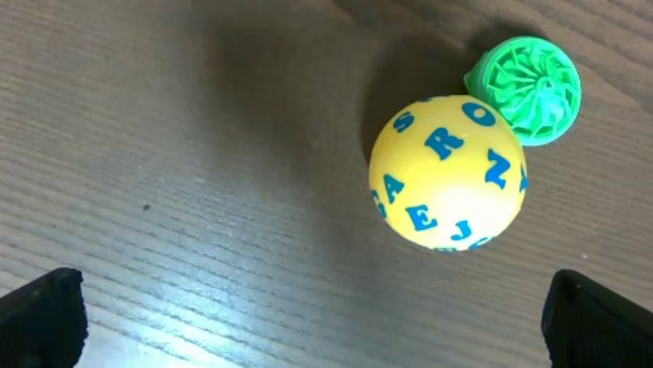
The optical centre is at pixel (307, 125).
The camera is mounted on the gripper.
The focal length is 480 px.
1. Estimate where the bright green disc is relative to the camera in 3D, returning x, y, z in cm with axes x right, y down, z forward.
(9.8, -2.1, 22.0)
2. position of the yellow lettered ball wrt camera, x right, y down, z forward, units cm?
(5.2, 1.1, 18.1)
